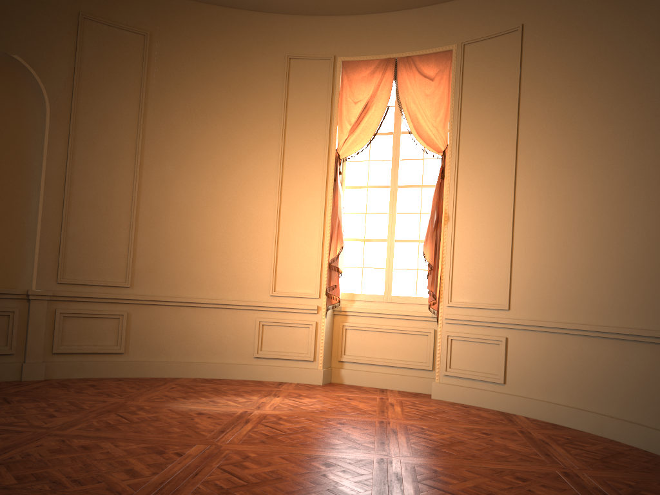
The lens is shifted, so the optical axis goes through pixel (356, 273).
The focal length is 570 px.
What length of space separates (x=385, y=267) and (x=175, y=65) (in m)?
3.27

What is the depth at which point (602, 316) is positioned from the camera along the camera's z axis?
15.5 ft

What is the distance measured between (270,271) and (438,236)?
196 centimetres

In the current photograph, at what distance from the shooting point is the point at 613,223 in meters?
4.69

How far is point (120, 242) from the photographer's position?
6.15 metres

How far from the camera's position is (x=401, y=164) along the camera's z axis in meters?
6.54

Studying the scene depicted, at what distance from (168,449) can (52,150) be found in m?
3.77

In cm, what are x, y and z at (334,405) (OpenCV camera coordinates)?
(-20, 121, 525)

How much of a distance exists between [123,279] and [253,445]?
10.6 ft

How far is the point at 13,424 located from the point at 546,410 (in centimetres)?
421

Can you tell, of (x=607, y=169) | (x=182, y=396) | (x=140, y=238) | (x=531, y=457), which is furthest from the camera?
(x=140, y=238)

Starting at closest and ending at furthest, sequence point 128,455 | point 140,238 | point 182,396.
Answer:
point 128,455 < point 182,396 < point 140,238

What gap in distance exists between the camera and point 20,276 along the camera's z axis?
5771 mm

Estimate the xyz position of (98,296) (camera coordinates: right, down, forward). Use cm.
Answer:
(-270, 23, 599)

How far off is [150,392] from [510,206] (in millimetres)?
3856

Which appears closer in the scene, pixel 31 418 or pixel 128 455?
pixel 128 455

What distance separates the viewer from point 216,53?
6560mm

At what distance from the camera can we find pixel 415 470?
3367mm

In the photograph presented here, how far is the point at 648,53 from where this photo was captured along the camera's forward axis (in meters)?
4.50

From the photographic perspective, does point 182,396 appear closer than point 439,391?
Yes

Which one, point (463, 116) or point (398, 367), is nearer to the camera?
point (463, 116)

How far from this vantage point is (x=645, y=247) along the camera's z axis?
14.4 feet

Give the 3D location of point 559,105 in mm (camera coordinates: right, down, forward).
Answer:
(1866, -1551, 5260)
